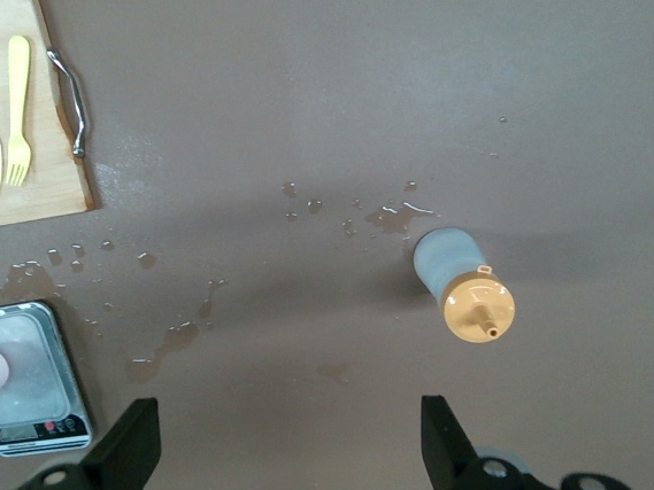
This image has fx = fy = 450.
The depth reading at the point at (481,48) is 44 cm.
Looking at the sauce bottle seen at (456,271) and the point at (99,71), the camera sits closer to the sauce bottle seen at (456,271).
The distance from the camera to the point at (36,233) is 53 cm.
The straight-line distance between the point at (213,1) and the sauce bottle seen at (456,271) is 37 cm.
